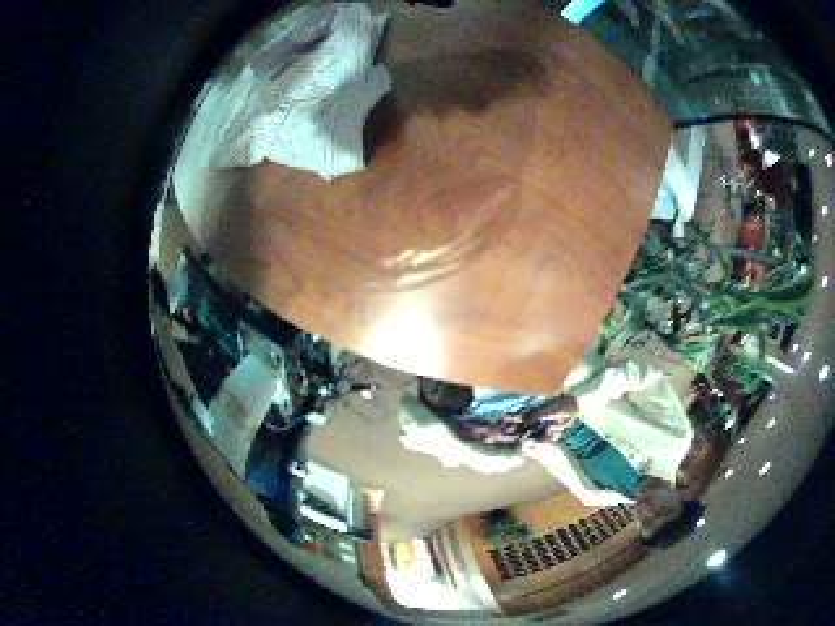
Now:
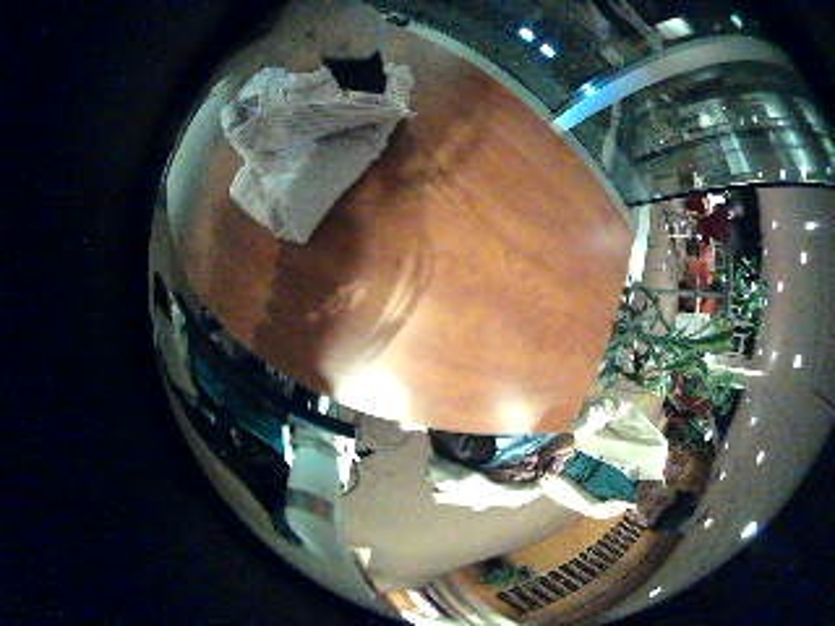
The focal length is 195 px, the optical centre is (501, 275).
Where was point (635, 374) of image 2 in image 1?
[672, 335]
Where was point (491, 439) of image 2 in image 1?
[467, 386]
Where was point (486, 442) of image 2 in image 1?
[460, 388]
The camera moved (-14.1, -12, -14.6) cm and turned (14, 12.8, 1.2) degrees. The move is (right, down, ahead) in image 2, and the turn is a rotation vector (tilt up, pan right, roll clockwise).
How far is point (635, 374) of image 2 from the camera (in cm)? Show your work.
In image 1: (672, 335)
Lens distortion: too large to triangulate
Estimated depth ≈ 83.6 cm
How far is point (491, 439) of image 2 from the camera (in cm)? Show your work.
In image 1: (467, 386)
Lens distortion: too large to triangulate
Estimated depth ≈ 49.4 cm
